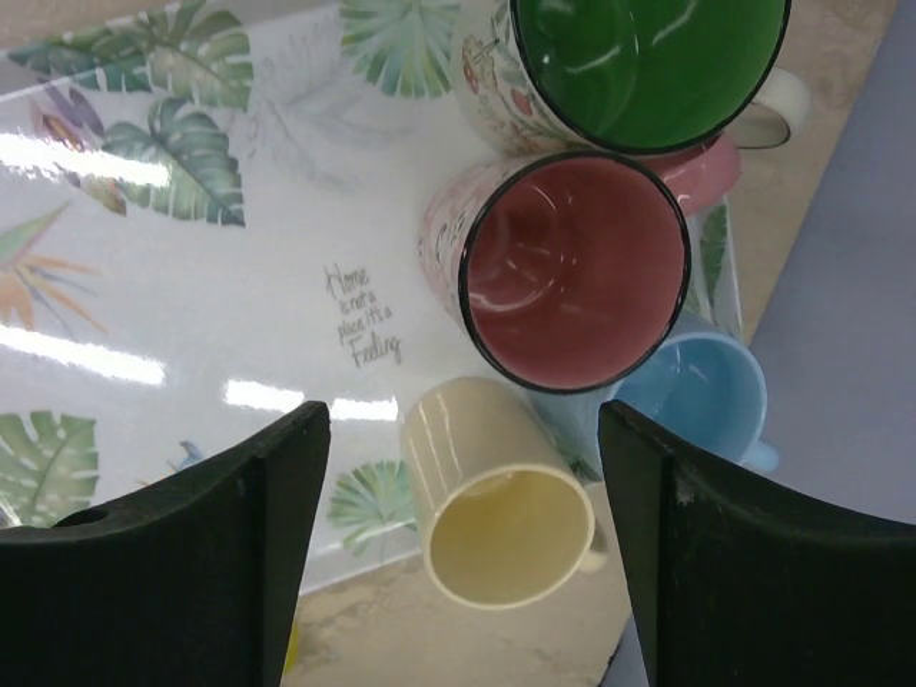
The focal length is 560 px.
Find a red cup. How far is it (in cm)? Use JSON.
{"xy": [554, 256], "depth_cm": 30.2}
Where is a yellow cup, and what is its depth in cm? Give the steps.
Position in the image: (507, 530)
Edges: (435, 388), (539, 597)
Apparent size = √((539 - 435)² + (597 - 388)²) = 233 px
Physical size ≈ 12.1 cm
Depth = focal length × physical size / apparent size = 560 × 12.1 / 233 = 29.1 cm
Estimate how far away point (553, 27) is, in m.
0.276
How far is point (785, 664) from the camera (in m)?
0.069
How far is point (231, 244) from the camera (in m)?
0.282
